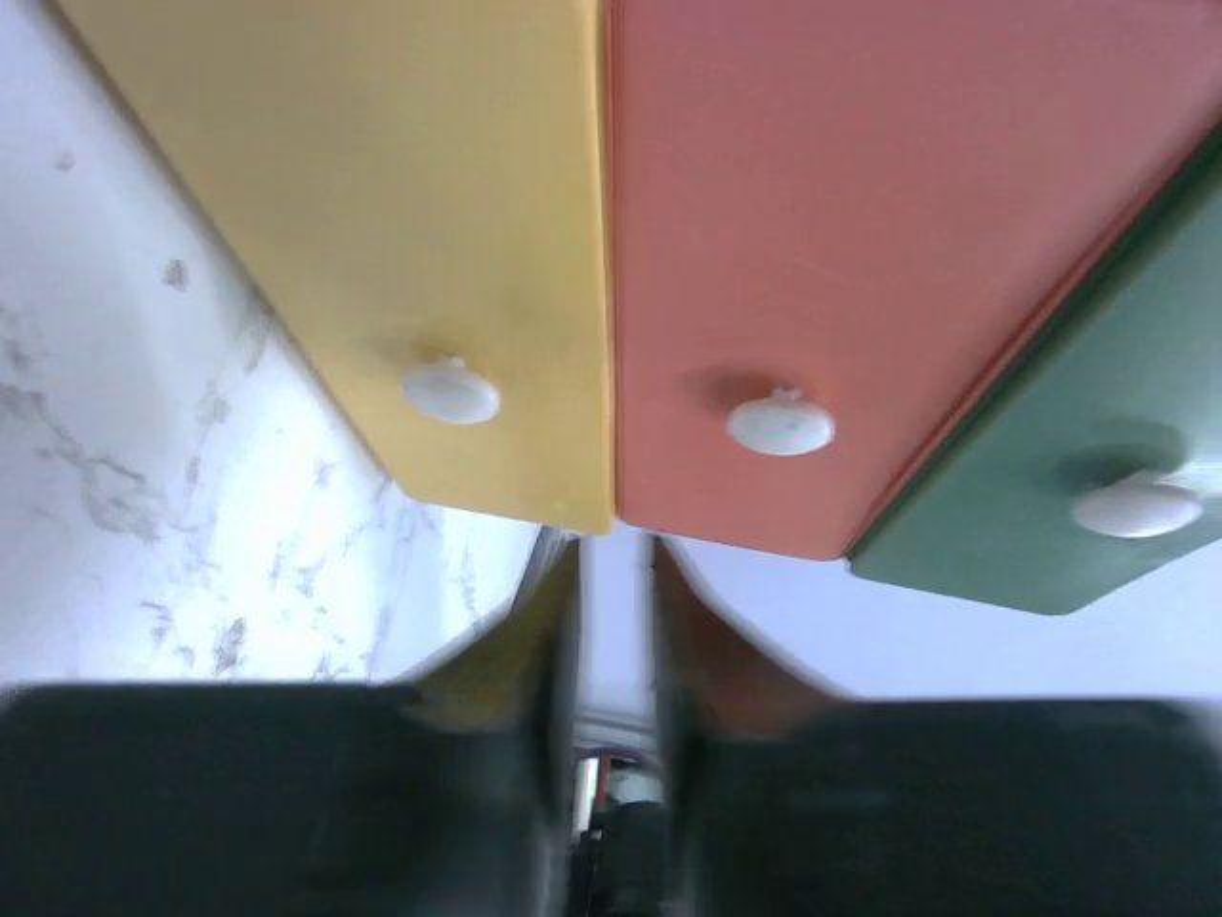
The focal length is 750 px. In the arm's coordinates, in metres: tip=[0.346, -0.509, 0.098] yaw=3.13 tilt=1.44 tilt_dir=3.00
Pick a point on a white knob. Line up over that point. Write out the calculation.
White knob: at (783, 425)
Where the gripper would land: (220, 508)
Gap right in the image ≈ 0.027 m
Gap up in the image ≈ 0.013 m
Image right, in the arm's axes = (cos(yaw), sin(yaw)) = (cos(3.13), sin(3.13)) = (-1.000, 0.012)
Image up, in the arm's axes = (-sin(yaw), cos(yaw)) = (-0.012, -1.000)
Move = gap right * image right + gap up * image up = 0.027 * (-1.000, 0.012) + 0.013 * (-0.012, -1.000) = (-0.027, -0.013) m
Goal = tip + move = (0.346, -0.509) + (-0.027, -0.013) = (0.319, -0.522) m
Length of the move = sqrt((-0.027)^2 + (-0.013)^2) = 0.030 m
Already lined up (within 0.02 m)? 0.030 >= 0.02, so no
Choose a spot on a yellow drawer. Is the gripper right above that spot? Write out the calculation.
Yellow drawer: at (392, 153)
Where the gripper would land: (220, 508)
Gap right in the image ≈ 0.023 m
Gap up in the image ≈ 0.072 m
Image right, in the arm's axes = (cos(yaw), sin(yaw)) = (cos(3.13), sin(3.13)) = (-1.000, 0.012)
Image up, in the arm's axes = (-sin(yaw), cos(yaw)) = (-0.012, -1.000)
Move = gap right * image right + gap up * image up = 0.023 * (-1.000, 0.012) + 0.072 * (-0.012, -1.000) = (-0.024, -0.072) m
Goal = tip + move = (0.346, -0.509) + (-0.024, -0.072) = (0.322, -0.581) m
Length of the move = sqrt((-0.024)^2 + (-0.072)^2) = 0.076 m
Lined up (within 0.02 m)? 0.076 >= 0.02, so no
